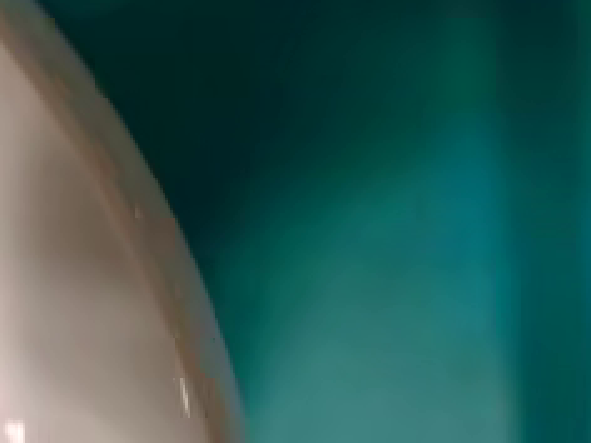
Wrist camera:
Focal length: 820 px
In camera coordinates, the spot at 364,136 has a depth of 12.1 centimeters.
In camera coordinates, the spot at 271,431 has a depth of 14.0 centimeters.
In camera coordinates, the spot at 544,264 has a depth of 12.6 centimeters.
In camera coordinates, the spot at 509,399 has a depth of 13.4 centimeters.
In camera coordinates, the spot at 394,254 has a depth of 12.7 centimeters.
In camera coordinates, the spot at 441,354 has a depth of 13.2 centimeters.
